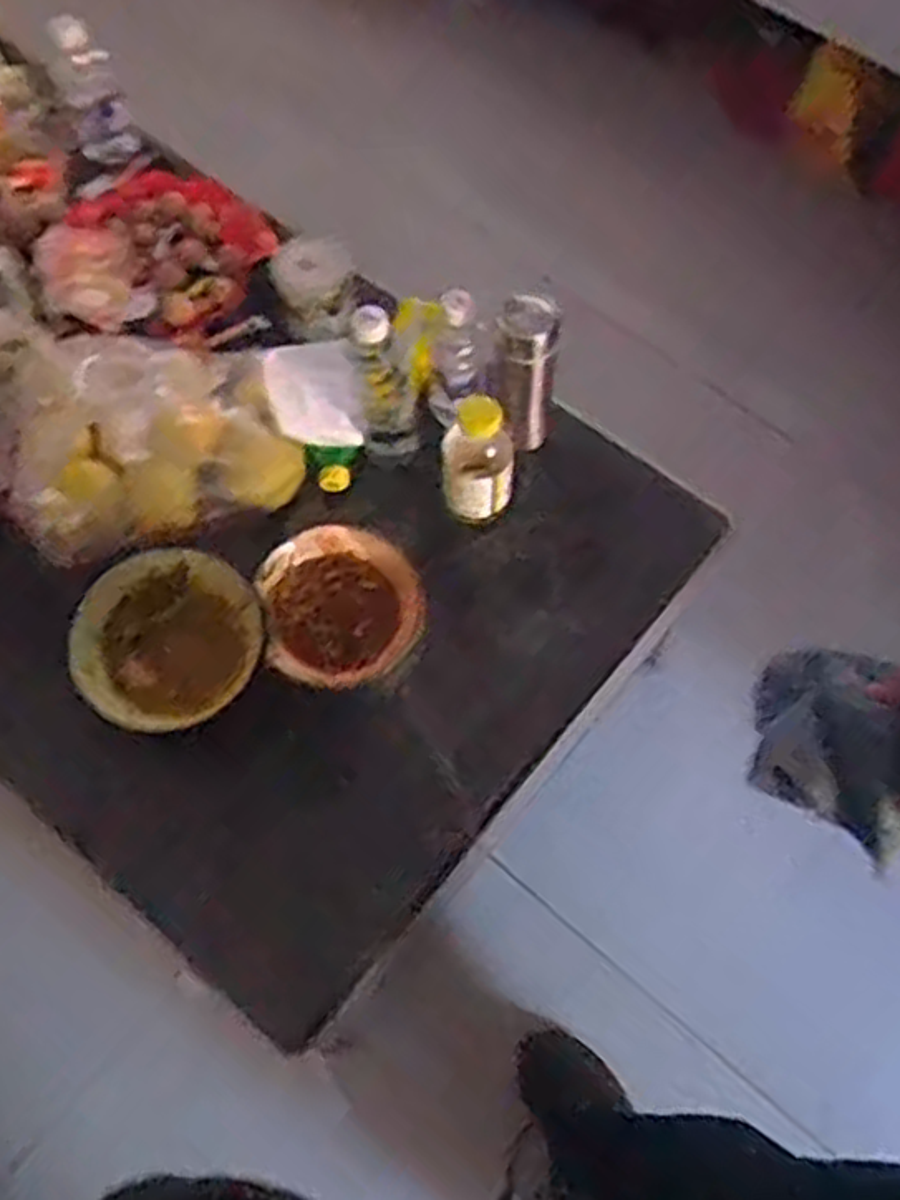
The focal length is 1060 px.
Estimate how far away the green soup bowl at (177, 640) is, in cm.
103.7
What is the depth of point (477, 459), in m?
1.017
